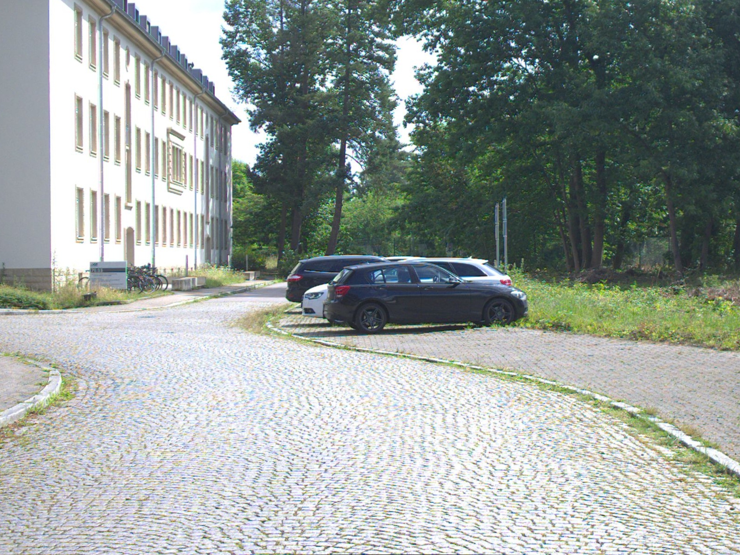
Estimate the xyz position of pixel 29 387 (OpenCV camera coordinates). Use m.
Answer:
(-3.91, 1.26, 18.24)

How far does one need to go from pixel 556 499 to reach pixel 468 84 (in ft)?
219

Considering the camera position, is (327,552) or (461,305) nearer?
(327,552)

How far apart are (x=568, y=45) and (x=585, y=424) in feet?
209

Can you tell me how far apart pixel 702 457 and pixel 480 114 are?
65.6 metres

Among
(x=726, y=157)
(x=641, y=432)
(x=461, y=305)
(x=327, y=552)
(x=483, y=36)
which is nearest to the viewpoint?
(x=327, y=552)

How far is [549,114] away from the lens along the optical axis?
74178 mm

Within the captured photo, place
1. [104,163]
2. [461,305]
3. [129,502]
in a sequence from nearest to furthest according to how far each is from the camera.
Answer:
[129,502], [461,305], [104,163]

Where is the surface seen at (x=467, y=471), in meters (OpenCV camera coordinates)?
(0.70, 1.38, 11.37)

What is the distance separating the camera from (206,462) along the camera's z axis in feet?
38.8

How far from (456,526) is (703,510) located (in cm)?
192

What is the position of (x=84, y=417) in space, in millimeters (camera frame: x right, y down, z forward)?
(-2825, 1380, 15723)

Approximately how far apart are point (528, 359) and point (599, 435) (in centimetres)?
1069

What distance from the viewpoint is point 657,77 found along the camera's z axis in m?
67.6

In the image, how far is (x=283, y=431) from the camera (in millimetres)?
13914

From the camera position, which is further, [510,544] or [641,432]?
[641,432]

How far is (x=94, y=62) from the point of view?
6192cm

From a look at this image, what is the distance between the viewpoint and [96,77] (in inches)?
2471

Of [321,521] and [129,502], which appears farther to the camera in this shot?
[129,502]

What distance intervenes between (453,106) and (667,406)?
61.9 metres

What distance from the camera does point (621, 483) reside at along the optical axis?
10972 mm

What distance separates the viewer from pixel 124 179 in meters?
69.1

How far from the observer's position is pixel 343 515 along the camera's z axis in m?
9.29
